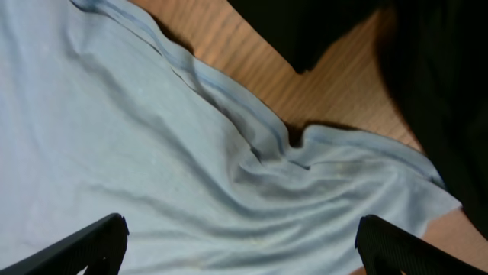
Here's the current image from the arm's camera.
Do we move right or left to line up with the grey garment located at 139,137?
left
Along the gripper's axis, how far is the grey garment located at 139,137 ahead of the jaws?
13 centimeters
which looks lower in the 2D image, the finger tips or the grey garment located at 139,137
the finger tips
